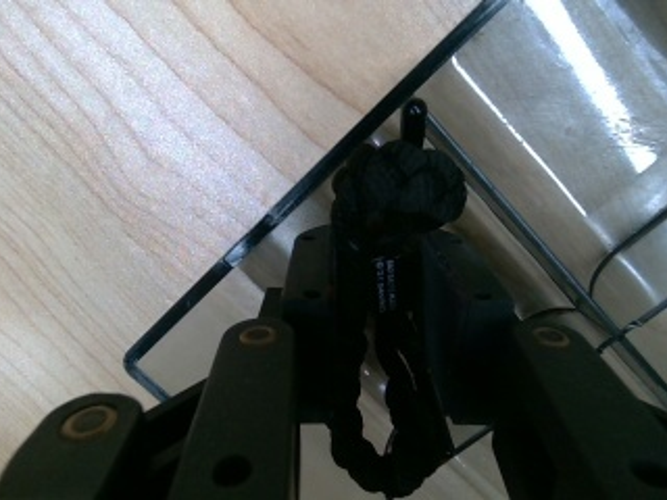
Prompt: Work out how far the spot at (530, 169) is from the camera's viewpoint. Measure in centimetres. No need to be exact. Reply in plain English.
Response: The camera is 10 cm from the spot at (530, 169).

Prompt: Tell me the distance from the viewpoint to the spot at (665, 65). Measure in centimetres. No need to be exact. Reply in plain English.
Response: The depth is 9 cm.

Prompt: Guess how far the spot at (251, 32) is from the lens. Measure in centimetres. No need to be exact. Reply in plain English.
Response: The depth is 10 cm.

